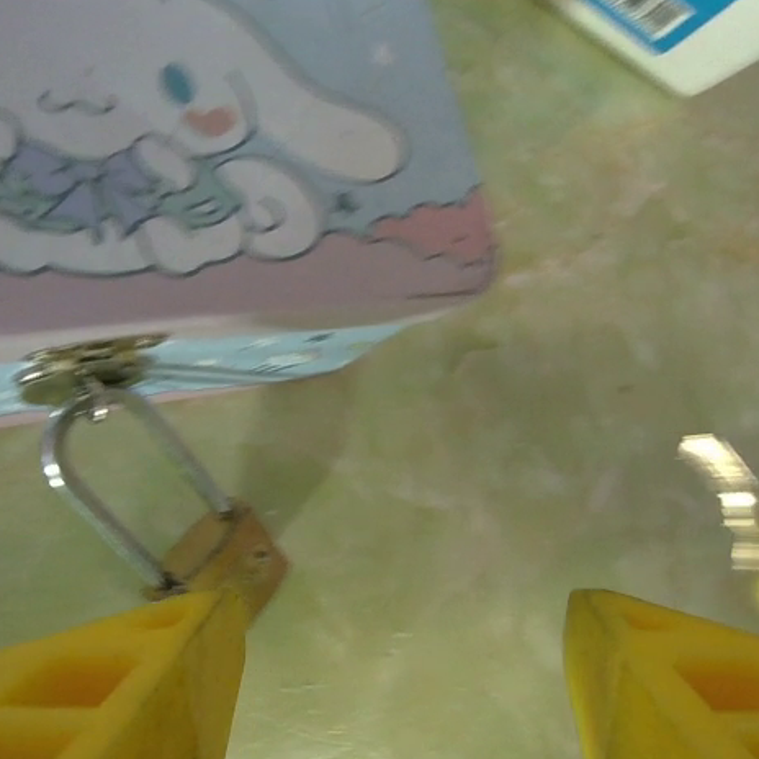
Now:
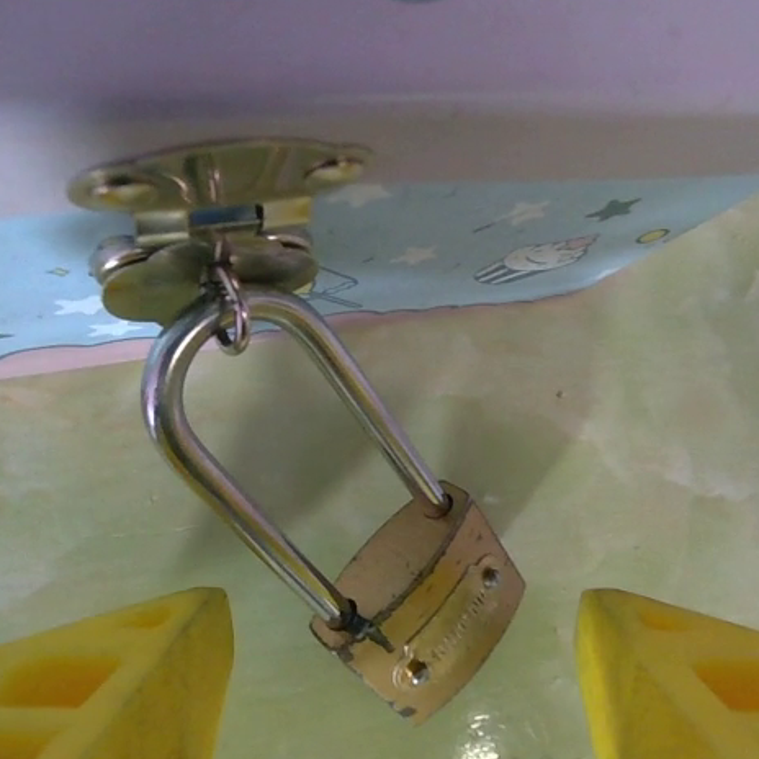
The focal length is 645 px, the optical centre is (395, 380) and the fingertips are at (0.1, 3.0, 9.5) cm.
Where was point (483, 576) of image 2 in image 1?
[255, 556]
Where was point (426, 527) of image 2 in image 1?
[216, 526]
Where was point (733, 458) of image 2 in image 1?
[442, 481]
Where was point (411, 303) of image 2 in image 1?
[213, 385]
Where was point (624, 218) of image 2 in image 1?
[329, 340]
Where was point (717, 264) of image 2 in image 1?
[434, 350]
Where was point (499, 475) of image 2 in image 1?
[278, 495]
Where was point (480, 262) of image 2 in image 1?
[249, 363]
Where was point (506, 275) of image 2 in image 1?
[272, 368]
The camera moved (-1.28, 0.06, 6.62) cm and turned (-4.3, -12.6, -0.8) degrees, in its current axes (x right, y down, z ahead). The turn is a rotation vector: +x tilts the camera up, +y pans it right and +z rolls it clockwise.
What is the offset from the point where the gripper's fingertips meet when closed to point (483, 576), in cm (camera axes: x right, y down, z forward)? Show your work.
In image 1: (255, 556)
Lens distortion: small
With the camera's turn undone = (255, 556) rotated by (4.3, 12.6, 0.8) degrees = (398, 500)
Disparity in x = 398 - 483 = -85 px
Pixels from centre = 398 - 395 = 3 px
Depth = (focal length * move right - pixels from centre * move ahead) / disparity = (645 * (-1.28) - 3 * 6.62) / (-85) = (-825.6 - 19.86) / (-85) = -845.46 / (-85) = 9.9 cm
Right of the camera = (x - centre x) * depth / focal length = (483 - 395) * 9.9 / 645 = 1.4 cm
Down from the camera = (y - centre y) * depth / focal length = (576 - 380) * 9.9 / 645 = 3.0 cm
Offset = (right, down, depth) - fingertips = (1.4, 3.0, 9.9) - (0.1, 3.0, 9.5) = (1.3, 0.0, 0.4) cm
Between the fingers? yes
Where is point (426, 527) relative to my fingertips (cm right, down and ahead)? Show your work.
In image 1: (216, 526)
Lens distortion: small
With the camera's turn undone = (216, 526) rotated by (4.3, 12.6, 0.8) degrees = (362, 470)
Disparity in x = 362 - 426 = -64 px
Pixels from centre = 362 - 395 = -33 px
Depth = (focal length * move right - pixels from centre * move ahead) / disparity = (645 * (-1.28) - (-33) * 6.62) / (-64) = (-825.6 - (-218.46)) / (-64) = -607.14 / (-64) = 9.5 cm
Right of the camera = (x - centre x) * depth / focal length = (426 - 395) * 9.5 / 645 = 0.5 cm
Down from the camera = (y - centre y) * depth / focal length = (527 - 380) * 9.5 / 645 = 2.2 cm
Offset = (right, down, depth) - fingertips = (0.5, 2.2, 9.5) - (0.1, 3.0, 9.5) = (0.4, -0.8, 0.0) cm
Between the fingers? yes
